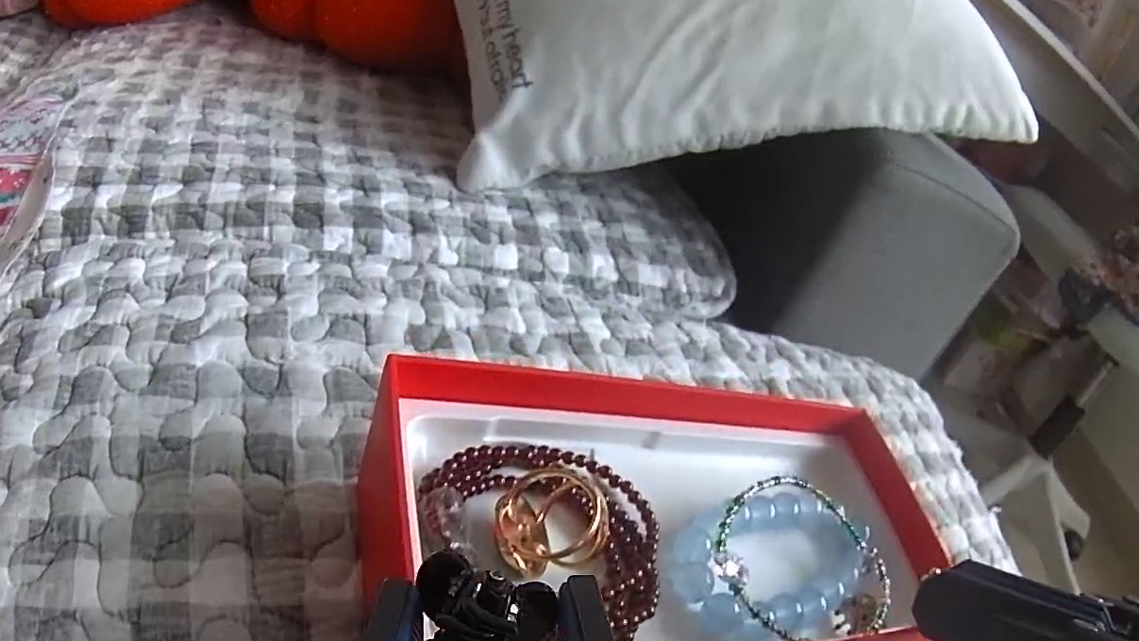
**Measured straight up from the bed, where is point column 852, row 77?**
Its height is 0.147 m.

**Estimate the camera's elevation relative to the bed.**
The camera is at 0.177 m.

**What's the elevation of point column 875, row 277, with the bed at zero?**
Its height is 0.040 m.

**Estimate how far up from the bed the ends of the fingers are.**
I'd estimate 0.067 m.

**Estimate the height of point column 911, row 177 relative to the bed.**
It's 0.112 m up.

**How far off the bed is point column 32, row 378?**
Its height is 0.000 m.

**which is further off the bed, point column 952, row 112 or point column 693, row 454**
Point column 952, row 112 is higher.

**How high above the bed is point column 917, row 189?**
Its height is 0.108 m.

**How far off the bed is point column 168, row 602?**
Its height is 0.000 m.

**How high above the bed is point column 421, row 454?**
Its height is 0.041 m.

